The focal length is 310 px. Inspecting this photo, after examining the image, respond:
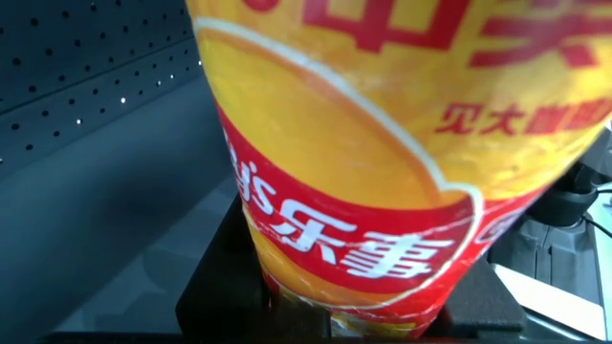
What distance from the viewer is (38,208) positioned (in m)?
0.26

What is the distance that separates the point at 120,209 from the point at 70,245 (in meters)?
0.04

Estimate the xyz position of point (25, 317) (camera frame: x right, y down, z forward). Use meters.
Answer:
(-0.184, 0.093, 0.202)

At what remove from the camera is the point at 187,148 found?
338 mm

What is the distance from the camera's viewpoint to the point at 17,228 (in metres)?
0.24

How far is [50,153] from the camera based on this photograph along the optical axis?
302 mm

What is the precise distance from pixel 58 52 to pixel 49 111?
0.182 feet

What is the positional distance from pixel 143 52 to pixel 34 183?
173 mm

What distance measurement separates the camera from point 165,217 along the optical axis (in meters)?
0.27

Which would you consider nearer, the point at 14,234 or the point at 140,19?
the point at 14,234

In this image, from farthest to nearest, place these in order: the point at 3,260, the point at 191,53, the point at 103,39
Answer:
the point at 191,53 > the point at 103,39 > the point at 3,260

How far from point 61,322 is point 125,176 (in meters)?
0.14

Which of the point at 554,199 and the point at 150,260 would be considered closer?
the point at 150,260

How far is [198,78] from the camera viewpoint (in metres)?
0.43

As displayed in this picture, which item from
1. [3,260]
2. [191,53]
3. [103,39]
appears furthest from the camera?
[191,53]

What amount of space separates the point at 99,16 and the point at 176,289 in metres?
0.26

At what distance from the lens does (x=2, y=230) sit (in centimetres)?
23.9

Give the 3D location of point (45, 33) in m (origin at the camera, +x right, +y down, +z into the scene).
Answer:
(-0.218, -0.119, 0.258)

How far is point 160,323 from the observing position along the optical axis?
8.47 inches

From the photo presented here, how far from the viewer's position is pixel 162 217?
0.27 meters

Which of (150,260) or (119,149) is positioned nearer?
(150,260)

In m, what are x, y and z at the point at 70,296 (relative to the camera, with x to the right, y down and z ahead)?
(-0.165, 0.084, 0.215)

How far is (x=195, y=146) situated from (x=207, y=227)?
108 millimetres
